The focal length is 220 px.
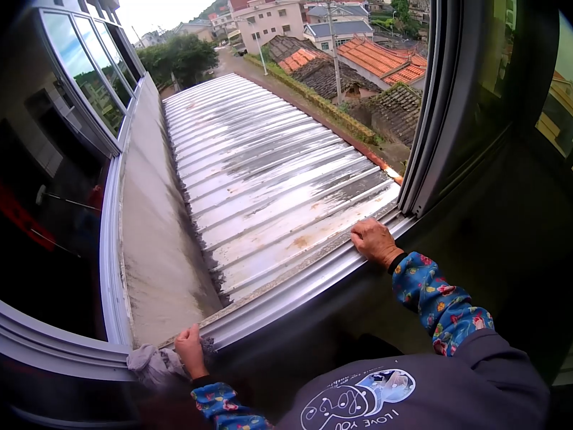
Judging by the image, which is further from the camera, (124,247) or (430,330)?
(124,247)

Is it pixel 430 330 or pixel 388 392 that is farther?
pixel 430 330

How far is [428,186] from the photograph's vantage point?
41.8 centimetres

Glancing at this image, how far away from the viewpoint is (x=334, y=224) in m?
1.918

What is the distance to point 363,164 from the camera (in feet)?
7.375

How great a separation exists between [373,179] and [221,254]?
1640 millimetres

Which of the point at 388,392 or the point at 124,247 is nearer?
the point at 388,392

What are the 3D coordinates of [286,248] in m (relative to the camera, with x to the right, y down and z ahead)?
(0.002, 0.274, 1.795)

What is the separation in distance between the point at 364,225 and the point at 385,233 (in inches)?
1.99

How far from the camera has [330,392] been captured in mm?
226

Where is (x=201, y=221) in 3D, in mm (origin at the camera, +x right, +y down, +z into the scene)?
(-794, 55, 1974)

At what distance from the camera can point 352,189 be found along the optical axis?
212.5cm

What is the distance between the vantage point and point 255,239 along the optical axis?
74.69 inches

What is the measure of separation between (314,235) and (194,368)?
5.154 ft

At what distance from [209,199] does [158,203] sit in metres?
0.824

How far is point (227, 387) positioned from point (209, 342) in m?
0.113

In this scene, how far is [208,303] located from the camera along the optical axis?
1.226 metres

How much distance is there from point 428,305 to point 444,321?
50 millimetres

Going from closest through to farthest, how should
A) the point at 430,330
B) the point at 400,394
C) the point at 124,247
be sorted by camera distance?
1. the point at 400,394
2. the point at 430,330
3. the point at 124,247

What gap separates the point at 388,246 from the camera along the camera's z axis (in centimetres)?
42.5

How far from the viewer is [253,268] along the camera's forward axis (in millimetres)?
1673

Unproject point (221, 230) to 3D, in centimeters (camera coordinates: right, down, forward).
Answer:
(-58.2, 13.8, 191.3)

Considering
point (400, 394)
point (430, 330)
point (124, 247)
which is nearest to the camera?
point (400, 394)
